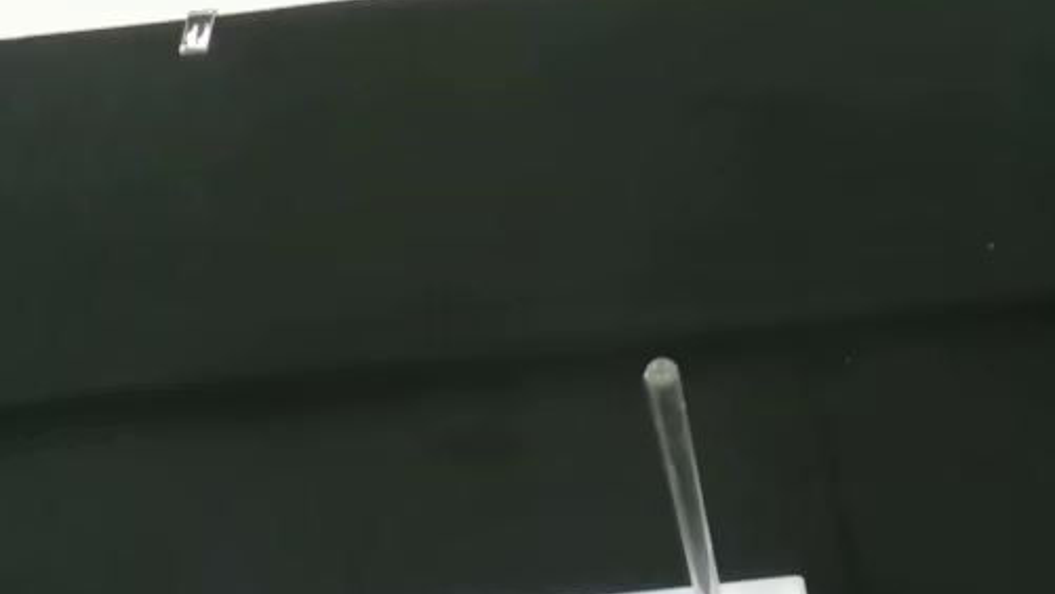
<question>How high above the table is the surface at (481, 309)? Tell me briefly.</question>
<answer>The surface at (481, 309) is 0 millimetres above the table.</answer>
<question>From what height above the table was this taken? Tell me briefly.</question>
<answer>The camera is 465 millimetres above the table.</answer>
